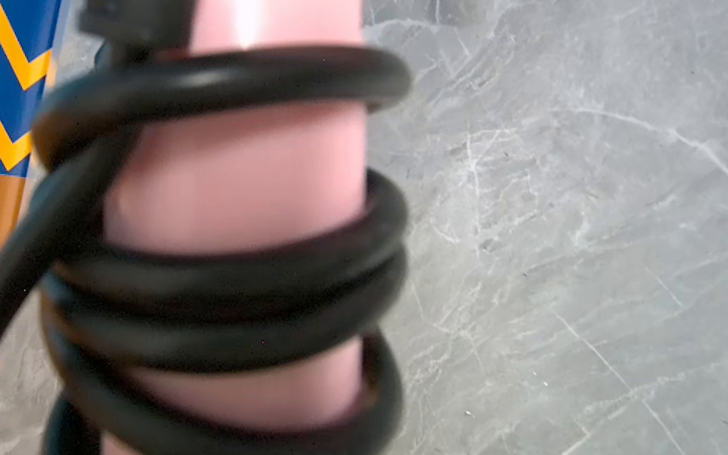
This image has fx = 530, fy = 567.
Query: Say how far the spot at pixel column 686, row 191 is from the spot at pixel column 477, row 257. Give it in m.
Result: approximately 0.094 metres
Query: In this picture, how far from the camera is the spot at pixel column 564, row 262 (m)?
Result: approximately 0.303 metres
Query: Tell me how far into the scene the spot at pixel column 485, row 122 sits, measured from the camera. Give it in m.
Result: approximately 0.318 metres
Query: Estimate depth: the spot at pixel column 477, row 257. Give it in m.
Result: approximately 0.317 metres
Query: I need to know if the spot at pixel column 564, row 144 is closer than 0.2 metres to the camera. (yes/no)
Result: no
